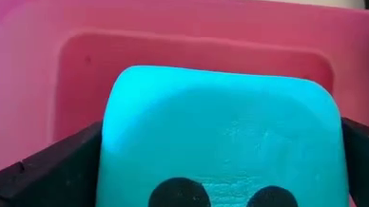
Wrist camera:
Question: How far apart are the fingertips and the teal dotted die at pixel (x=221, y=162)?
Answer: The gap is 28 mm.

